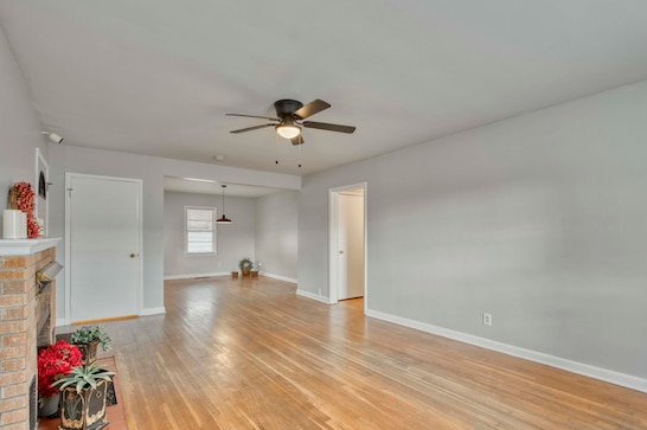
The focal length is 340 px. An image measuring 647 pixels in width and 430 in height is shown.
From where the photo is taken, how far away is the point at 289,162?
5918 mm

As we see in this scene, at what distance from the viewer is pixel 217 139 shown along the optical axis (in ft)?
14.7

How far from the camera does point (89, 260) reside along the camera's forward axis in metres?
4.87

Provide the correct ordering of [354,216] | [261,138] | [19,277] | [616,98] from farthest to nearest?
[354,216]
[261,138]
[616,98]
[19,277]

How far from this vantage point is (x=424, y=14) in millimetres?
2060

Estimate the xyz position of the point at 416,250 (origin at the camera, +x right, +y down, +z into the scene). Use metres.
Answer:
(1.30, 0.51, 4.78)

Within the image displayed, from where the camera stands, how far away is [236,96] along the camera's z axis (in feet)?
10.3

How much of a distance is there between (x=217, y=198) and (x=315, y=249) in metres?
4.87

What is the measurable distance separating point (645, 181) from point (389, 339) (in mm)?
2930

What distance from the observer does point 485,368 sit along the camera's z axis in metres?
3.30

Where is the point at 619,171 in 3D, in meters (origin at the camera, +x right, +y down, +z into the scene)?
(2.60, -0.38, 3.07)

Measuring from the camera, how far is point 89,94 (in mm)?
3092

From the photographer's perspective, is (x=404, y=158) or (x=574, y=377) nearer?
(x=574, y=377)

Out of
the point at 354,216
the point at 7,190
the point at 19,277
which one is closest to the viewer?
the point at 19,277

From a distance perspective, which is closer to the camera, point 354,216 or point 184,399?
point 184,399

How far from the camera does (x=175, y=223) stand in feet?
31.6

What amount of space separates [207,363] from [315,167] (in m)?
3.95

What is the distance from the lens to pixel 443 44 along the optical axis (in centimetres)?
238

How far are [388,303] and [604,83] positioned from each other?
11.7ft

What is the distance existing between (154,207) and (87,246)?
1.10 metres

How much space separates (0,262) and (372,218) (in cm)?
452

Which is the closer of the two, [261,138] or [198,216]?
[261,138]

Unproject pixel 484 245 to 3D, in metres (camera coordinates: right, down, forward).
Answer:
(1.88, 0.37, 4.01)
